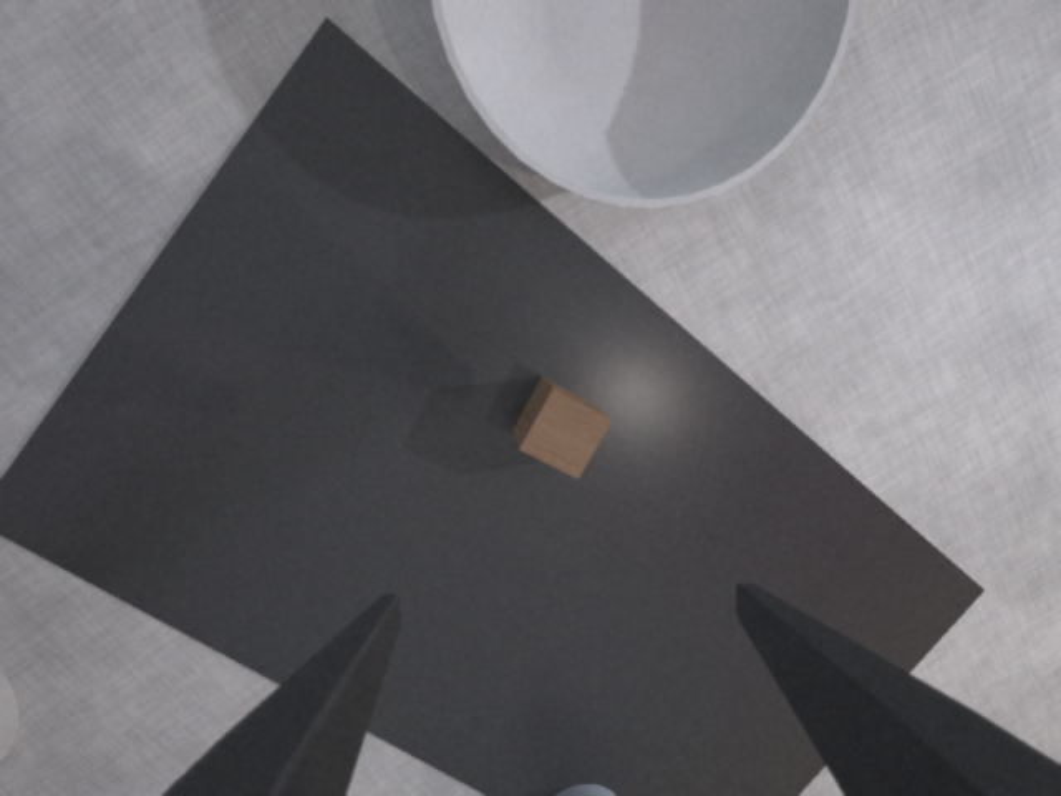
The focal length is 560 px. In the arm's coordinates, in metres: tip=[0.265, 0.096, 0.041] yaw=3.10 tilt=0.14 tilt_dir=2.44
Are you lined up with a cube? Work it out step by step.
Cube: pixel (561, 428)
Going straight down, the gripper lands at: (513, 448)
Offset right in the picture ~ 0.017 m
Offset up in the picture ~ 0.017 m
Picture right, in the arm's axes = (cos(yaw), sin(yaw)) = (cos(3.10), sin(3.10)) = (-0.999, 0.042)
Picture up, in the arm's axes = (-sin(yaw), cos(yaw)) = (-0.042, -0.999)
Move = offset right * picture right + offset up * picture up = 0.017 * (-0.999, 0.042) + 0.017 * (-0.042, -0.999) = (-0.018, -0.016) m
New position = tip + move = (0.265, 0.096) + (-0.018, -0.016) = (0.247, 0.080) m
Distance to move = sqrt((-0.018)**2 + (-0.016)**2) = 0.024 m
Lined up (within 0.02 m)? 0.024 >= 0.02, so no
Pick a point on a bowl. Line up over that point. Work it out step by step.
Bowl: pixel (645, 87)
Going straight down, the gripper lands at: (513, 448)
Offset right in the picture ~ 0.061 m
Offset up in the picture ~ 0.157 m
Picture right, in the arm's axes = (cos(yaw), sin(yaw)) = (cos(3.10), sin(3.10)) = (-0.999, 0.042)
Picture up, in the arm's axes = (-sin(yaw), cos(yaw)) = (-0.042, -0.999)
Move = offset right * picture right + offset up * picture up = 0.061 * (-0.999, 0.042) + 0.157 * (-0.042, -0.999) = (-0.068, -0.154) m
New position = tip + move = (0.265, 0.096) + (-0.068, -0.154) = (0.197, -0.058) m
Distance to move = sqrt((-0.068)**2 + (-0.154)**2) = 0.168 m
Lined up already (within 0.02 m)? 0.168 >= 0.02, so no
